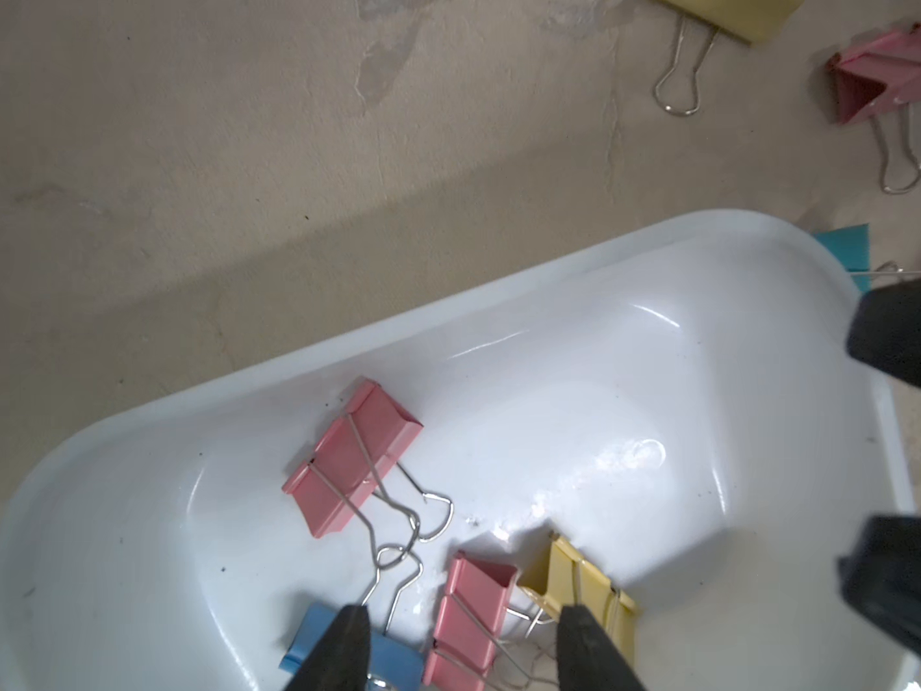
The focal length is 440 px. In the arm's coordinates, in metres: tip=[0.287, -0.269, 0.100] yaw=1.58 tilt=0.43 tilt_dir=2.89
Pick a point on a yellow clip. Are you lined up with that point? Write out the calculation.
Yellow clip: pixel (563, 580)
Where the gripper would land: (446, 503)
Gap right in the picture ≈ 0.046 m
Gap up in the picture ≈ -0.028 m
Picture right, in the arm's axes = (cos(yaw), sin(yaw)) = (cos(1.58), sin(1.58)) = (-0.009, 1.000)
Picture up, in the arm's axes = (-sin(yaw), cos(yaw)) = (-1.000, -0.009)
Move = gap right × picture right + gap up × picture up = 0.046 × (-0.009, 1.000) + (-0.028) × (-1.000, -0.009) = (0.028, 0.046) m
Target = tip + move = (0.287, -0.269) + (0.028, 0.046) = (0.315, -0.223) m
Distance to move = √(0.028² + 0.046²) = 0.054 m
Lined up (within 0.02 m)? 0.054 ≥ 0.02, so no
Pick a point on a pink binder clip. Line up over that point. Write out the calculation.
Pink binder clip: pixel (892, 71)
Where the gripper would land: (446, 503)
Gap right in the picture ≈ 0.175 m
Gap up in the picture ≈ 0.158 m
Picture right, in the arm's axes = (cos(yaw), sin(yaw)) = (cos(1.58), sin(1.58)) = (-0.009, 1.000)
Picture up, in the arm's axes = (-sin(yaw), cos(yaw)) = (-1.000, -0.009)
Move = gap right × picture right + gap up × picture up = 0.175 × (-0.009, 1.000) + 0.158 × (-1.000, -0.009) = (-0.160, 0.174) m
Target = tip + move = (0.287, -0.269) + (-0.160, 0.174) = (0.127, -0.095) m
Distance to move = √((-0.160)² + 0.174²) = 0.236 m
Lined up to begin with (within 0.02 m)? 0.236 ≥ 0.02, so no
